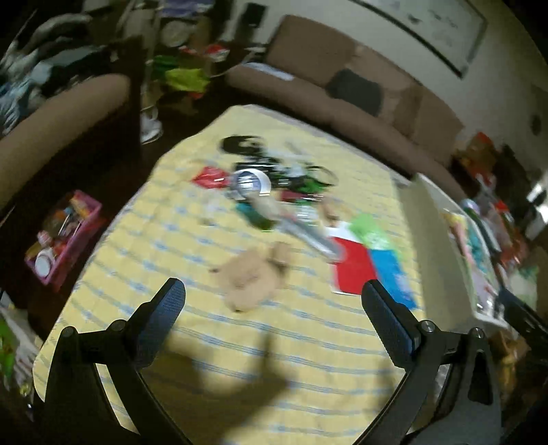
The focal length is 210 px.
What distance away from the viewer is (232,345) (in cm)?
18.4

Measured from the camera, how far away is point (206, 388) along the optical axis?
0.478 ft

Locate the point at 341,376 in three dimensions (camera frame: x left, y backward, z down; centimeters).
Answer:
(-8.1, -18.9, 18.3)

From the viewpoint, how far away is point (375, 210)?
1.385ft

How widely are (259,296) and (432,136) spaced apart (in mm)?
1866

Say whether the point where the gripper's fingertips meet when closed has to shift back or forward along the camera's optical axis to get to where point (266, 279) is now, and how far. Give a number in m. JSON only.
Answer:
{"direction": "forward", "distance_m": 0.101}

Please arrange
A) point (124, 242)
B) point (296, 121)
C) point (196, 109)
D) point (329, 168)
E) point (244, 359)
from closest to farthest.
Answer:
point (244, 359), point (124, 242), point (329, 168), point (296, 121), point (196, 109)

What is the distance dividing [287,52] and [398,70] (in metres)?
0.866

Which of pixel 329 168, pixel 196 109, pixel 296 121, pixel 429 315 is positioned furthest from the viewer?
pixel 196 109

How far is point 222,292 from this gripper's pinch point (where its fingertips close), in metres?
0.111

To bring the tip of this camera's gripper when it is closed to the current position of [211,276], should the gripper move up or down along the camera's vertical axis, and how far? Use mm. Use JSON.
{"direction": "down", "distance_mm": 27}

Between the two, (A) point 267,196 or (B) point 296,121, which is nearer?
(A) point 267,196

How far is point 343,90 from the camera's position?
1.175 m

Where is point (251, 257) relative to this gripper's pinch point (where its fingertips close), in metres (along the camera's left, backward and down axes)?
(0.025, -0.118, 0.009)

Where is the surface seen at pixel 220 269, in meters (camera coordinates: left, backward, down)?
(0.060, -0.234, 0.056)

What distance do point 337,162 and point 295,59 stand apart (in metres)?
1.266

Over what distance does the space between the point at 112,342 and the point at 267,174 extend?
0.328m

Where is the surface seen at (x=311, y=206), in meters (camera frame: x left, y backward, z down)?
(-0.064, -0.345, -0.024)

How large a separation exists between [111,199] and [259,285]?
742mm

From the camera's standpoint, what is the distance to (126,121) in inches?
24.34

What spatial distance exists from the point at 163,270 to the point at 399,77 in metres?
1.814

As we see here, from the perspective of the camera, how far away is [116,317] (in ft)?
0.505

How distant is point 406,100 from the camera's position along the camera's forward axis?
1215mm

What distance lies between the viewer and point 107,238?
0.197 m

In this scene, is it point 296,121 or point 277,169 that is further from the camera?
point 296,121

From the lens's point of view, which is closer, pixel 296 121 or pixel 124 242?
pixel 124 242

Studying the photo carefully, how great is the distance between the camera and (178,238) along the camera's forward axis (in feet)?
0.786
